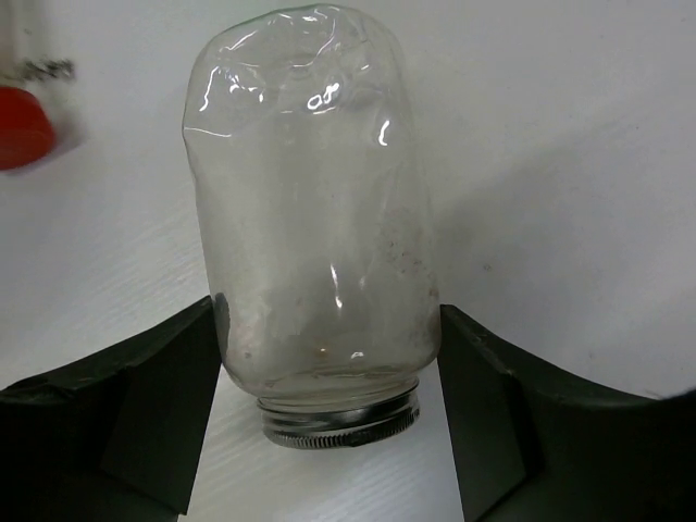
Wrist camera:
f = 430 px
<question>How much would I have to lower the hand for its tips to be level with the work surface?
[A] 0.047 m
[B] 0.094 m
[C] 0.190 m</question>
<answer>[A]</answer>
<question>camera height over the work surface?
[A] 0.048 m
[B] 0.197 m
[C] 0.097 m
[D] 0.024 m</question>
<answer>[B]</answer>
